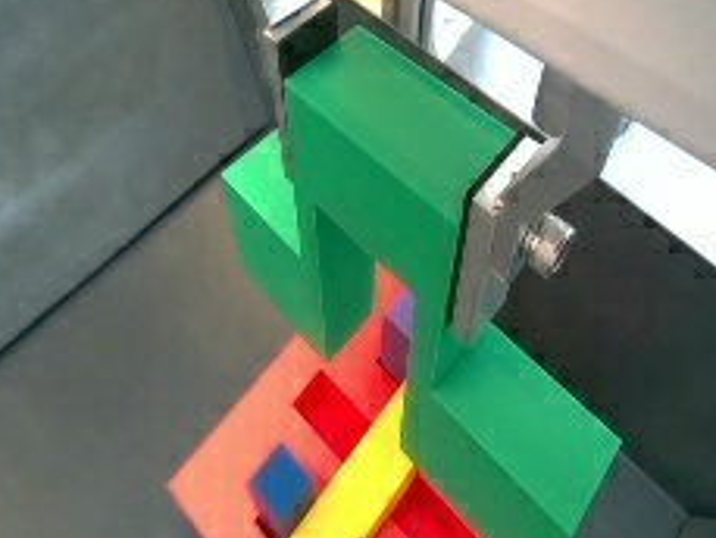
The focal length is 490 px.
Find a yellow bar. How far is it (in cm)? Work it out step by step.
Position in the image: (367, 489)
Edges: (323, 491), (377, 527)
Span in pixels = sqrt((377 - 323)^2 + (527 - 491)^2) = 65 px
True span: about 4.1 cm
Distance from the camera = focal length * true span / span in pixels = 490 * 4.1 / 65 = 30.9 cm
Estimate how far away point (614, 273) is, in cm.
36.4
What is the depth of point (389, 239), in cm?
13.7
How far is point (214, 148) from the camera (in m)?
0.565
